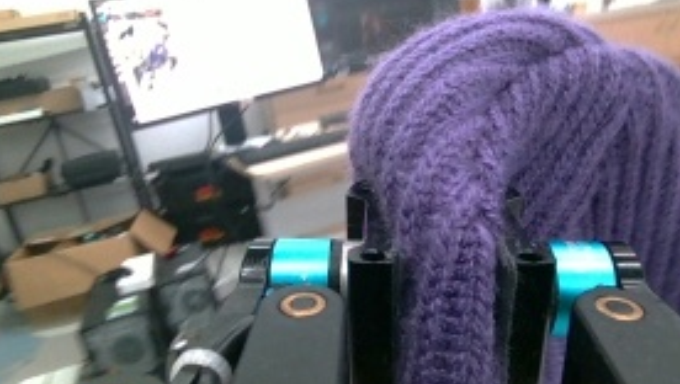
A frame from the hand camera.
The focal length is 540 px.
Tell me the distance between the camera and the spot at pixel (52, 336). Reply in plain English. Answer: The depth at the spot at pixel (52, 336) is 2.21 meters.
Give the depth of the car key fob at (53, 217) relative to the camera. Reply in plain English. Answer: I can't answer that: there isn't a car key fob in the photo.
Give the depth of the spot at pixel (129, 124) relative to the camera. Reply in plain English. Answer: Along the camera's viewing axis, the spot at pixel (129, 124) is 1.58 meters out.
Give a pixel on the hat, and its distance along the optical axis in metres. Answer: (595, 151), 0.09 meters
